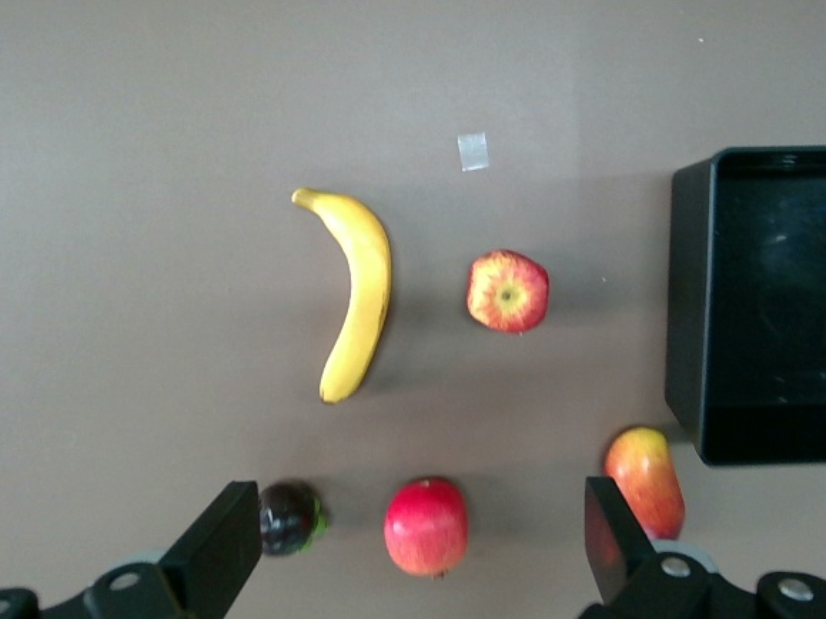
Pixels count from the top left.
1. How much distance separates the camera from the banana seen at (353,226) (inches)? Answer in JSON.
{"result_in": 18.2}
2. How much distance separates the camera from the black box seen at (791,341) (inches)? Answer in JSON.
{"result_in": 20.0}
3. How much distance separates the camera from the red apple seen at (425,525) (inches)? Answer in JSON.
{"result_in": 18.4}
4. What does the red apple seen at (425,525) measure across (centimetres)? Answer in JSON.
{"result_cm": 7.2}
